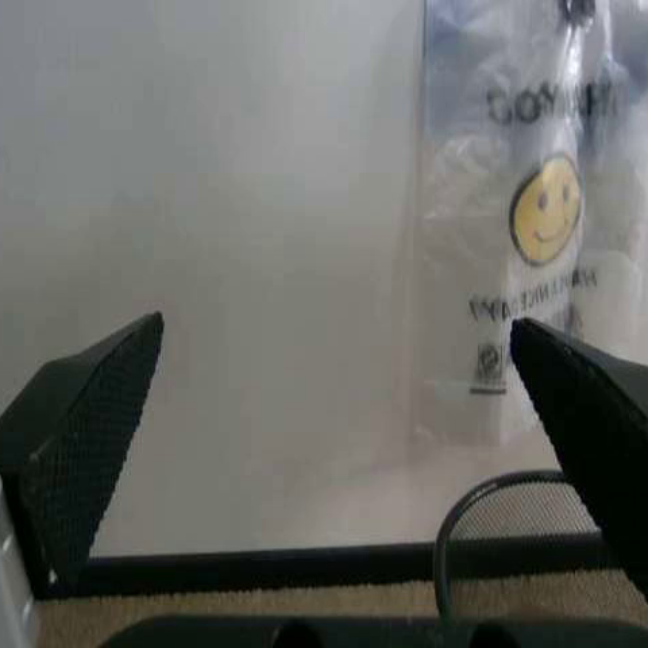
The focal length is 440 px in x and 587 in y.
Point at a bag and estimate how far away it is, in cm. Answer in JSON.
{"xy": [536, 242], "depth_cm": 43.6}
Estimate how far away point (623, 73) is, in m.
0.441
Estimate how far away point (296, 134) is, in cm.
45.5
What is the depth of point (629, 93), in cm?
44.8
